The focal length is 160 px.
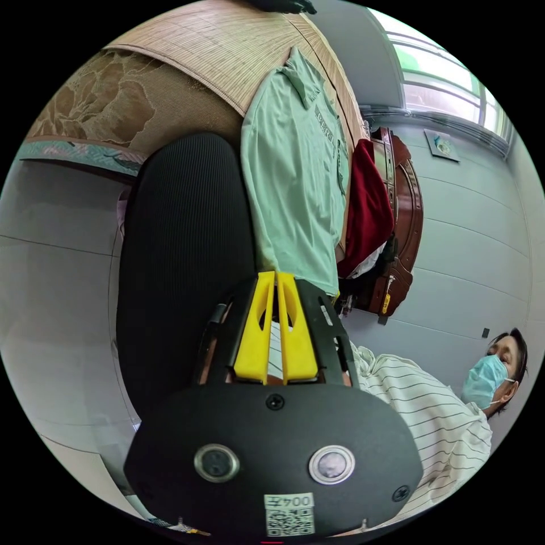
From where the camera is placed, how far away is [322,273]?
1.529 feet

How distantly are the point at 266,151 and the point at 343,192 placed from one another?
1.807 feet

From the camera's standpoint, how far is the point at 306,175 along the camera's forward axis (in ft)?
1.17

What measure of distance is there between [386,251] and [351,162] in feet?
2.29

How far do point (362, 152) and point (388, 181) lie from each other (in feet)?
3.52

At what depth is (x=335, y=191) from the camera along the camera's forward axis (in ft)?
1.81

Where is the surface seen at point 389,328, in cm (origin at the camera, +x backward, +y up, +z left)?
(-156.3, -60.0, -138.1)

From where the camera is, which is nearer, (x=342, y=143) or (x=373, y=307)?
(x=342, y=143)

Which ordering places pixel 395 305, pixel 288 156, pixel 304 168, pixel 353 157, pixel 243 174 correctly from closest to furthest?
pixel 243 174 < pixel 288 156 < pixel 304 168 < pixel 353 157 < pixel 395 305

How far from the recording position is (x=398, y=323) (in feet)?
4.98

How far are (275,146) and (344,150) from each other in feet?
2.13

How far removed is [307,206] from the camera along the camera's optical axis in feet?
1.23

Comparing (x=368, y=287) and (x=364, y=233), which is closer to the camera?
(x=364, y=233)

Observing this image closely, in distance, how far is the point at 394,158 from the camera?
140.6 centimetres

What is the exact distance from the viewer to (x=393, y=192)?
4.530 ft

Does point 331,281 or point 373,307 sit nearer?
point 331,281

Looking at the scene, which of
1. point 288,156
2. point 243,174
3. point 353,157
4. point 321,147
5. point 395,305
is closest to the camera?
point 243,174

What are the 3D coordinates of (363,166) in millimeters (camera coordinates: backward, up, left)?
(-774, 708, -564)

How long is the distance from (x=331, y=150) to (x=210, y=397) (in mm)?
706

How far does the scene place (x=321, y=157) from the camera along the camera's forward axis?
1.340ft

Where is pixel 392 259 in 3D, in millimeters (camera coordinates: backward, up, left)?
(-1055, 148, -934)

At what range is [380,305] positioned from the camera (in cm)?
148.6

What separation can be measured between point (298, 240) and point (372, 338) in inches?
73.26
